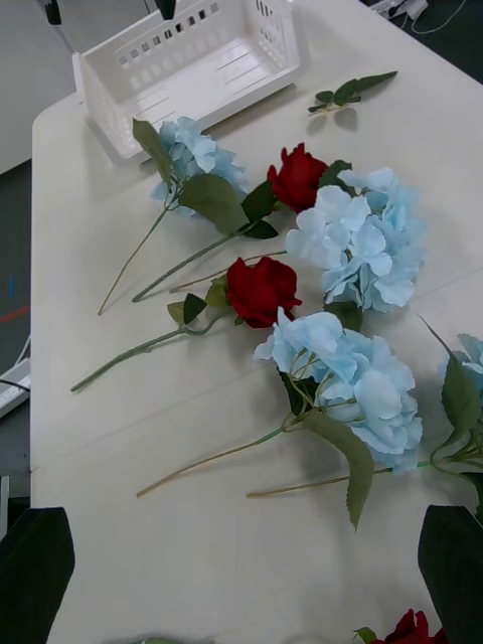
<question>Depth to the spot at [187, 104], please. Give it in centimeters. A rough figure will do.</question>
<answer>74</answer>
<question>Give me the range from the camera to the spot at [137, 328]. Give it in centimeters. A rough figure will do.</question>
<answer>52</answer>
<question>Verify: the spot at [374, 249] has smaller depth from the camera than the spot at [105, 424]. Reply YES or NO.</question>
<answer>YES.</answer>
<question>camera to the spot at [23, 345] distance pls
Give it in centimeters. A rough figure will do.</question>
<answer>171</answer>
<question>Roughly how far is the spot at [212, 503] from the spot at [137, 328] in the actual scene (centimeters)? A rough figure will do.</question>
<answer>24</answer>
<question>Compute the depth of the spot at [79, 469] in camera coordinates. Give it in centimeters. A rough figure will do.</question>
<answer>45</answer>
